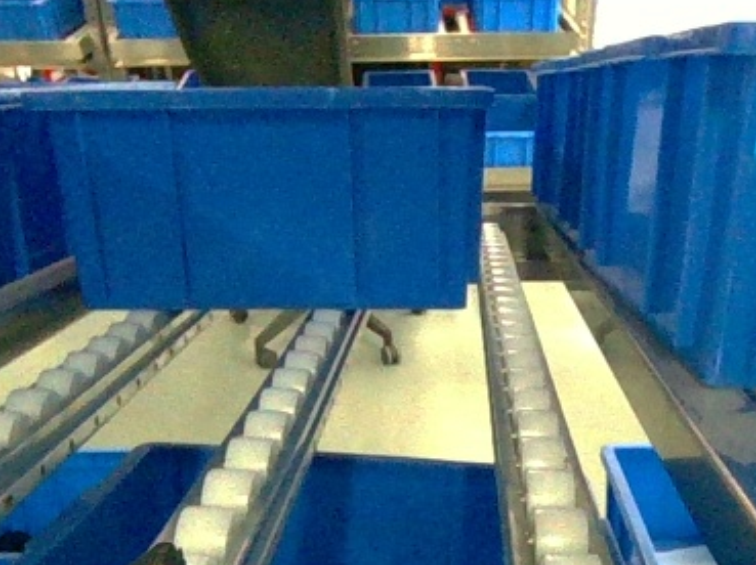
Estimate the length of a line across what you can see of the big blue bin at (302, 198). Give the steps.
True span ≈ 31.2 cm
Edges: (66, 198), (480, 198)
Span in the image = 480 − 66 = 414 px
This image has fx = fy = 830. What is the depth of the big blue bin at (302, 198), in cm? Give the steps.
Distance = focal length × true span ÷ span in the image = 830 × 31.2 ÷ 414 = 62.6 cm
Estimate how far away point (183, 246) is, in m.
0.64
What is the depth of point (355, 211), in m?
0.63
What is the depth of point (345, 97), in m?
0.59
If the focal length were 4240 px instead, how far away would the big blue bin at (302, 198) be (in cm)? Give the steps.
Distance = focal length × true span ÷ span in the image = 4240 × 31.2 ÷ 414 = 319.5 cm
